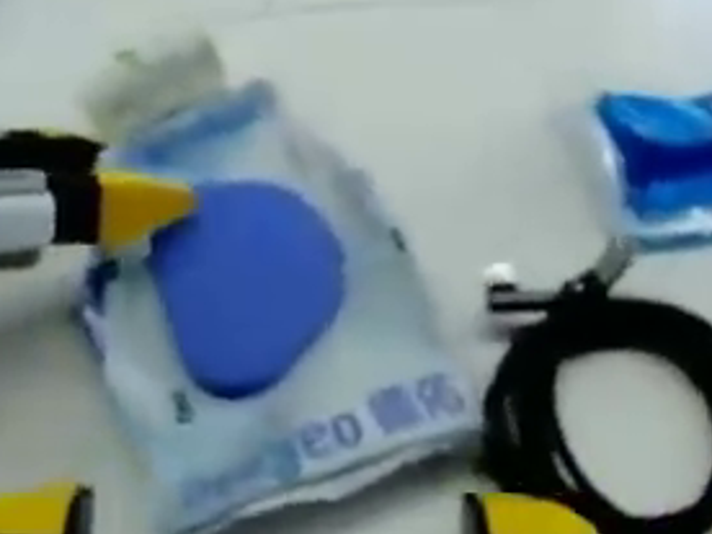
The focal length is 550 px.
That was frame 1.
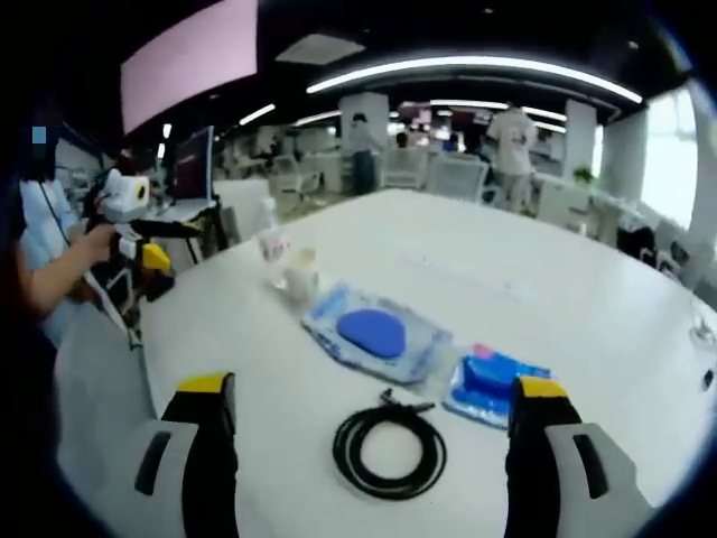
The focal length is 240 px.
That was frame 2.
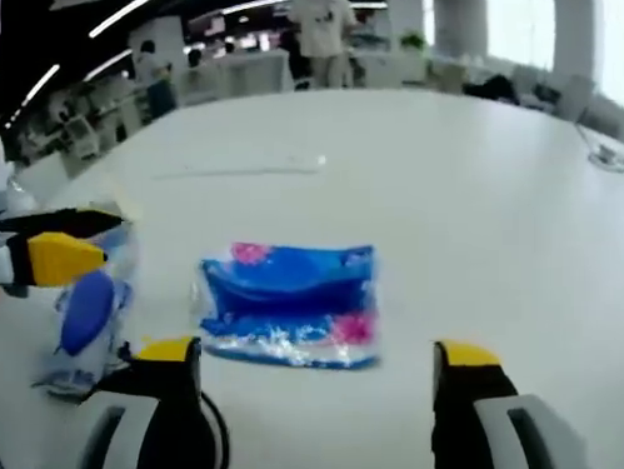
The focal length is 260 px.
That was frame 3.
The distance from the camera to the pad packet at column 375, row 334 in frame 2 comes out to 33.1 centimeters.
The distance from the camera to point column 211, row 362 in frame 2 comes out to 29.2 centimeters.
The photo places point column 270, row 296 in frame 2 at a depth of 43.7 centimeters.
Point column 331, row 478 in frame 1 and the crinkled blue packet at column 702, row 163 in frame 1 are 22.1 centimeters apart.
